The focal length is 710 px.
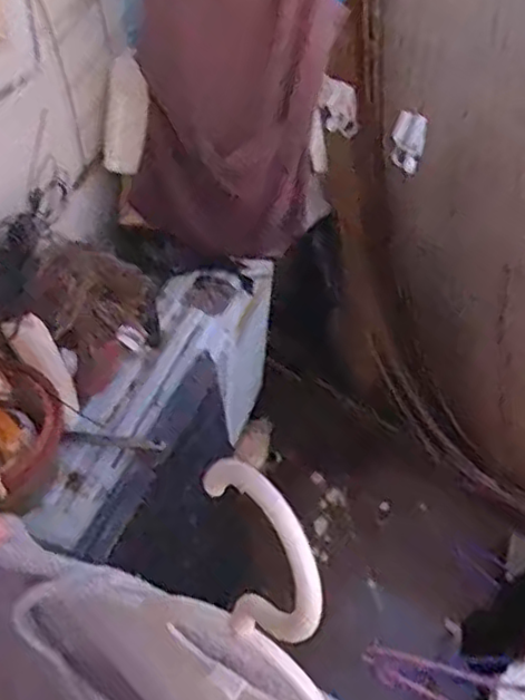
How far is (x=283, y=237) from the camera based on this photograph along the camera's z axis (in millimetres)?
1192

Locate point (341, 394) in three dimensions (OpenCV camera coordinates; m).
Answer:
(0.179, 0.098, 1.662)

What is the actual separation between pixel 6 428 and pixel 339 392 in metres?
0.95

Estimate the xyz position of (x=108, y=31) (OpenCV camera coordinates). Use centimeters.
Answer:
(-24.7, -51.1, 109.0)

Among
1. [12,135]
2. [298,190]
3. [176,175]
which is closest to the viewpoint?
[12,135]

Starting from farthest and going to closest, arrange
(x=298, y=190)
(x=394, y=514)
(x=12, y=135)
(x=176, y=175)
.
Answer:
(x=394, y=514)
(x=176, y=175)
(x=298, y=190)
(x=12, y=135)

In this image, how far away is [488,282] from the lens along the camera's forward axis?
1383 mm

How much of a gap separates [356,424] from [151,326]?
2.241ft

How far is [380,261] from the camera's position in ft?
5.00

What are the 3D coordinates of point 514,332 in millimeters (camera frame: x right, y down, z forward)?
(477, -36, 1394)

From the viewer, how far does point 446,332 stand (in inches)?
59.13

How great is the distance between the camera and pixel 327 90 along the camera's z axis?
51.55 inches

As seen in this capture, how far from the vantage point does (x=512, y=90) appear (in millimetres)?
1184

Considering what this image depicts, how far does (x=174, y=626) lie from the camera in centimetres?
28.3

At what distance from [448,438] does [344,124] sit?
722 millimetres

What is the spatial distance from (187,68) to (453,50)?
442mm

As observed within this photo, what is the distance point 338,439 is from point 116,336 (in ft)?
2.62

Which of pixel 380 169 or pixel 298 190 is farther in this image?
pixel 380 169

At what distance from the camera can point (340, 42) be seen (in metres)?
1.26

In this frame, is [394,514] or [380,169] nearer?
[380,169]

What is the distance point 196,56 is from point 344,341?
0.78 meters

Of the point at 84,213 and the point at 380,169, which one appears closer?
the point at 84,213

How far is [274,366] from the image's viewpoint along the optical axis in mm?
1640
